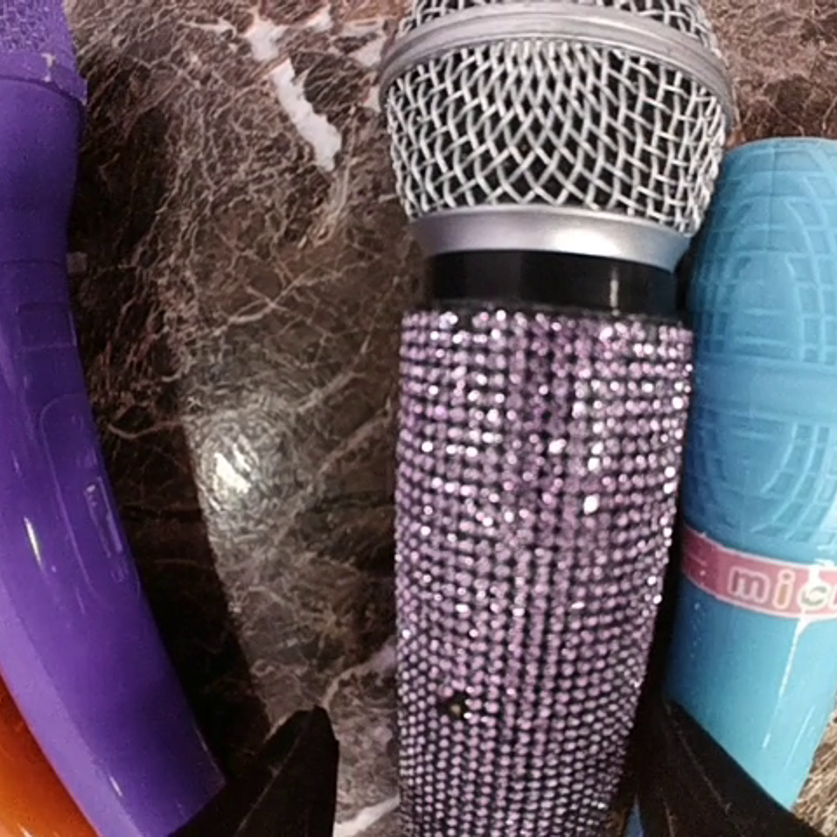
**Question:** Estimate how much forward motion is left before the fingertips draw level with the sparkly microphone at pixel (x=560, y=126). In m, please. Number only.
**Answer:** 0.007

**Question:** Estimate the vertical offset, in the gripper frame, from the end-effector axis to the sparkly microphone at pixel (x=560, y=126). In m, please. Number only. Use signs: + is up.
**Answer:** 0.092

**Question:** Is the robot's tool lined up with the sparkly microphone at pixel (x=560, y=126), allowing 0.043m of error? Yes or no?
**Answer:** No

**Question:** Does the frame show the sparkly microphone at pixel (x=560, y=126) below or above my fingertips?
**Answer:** Above

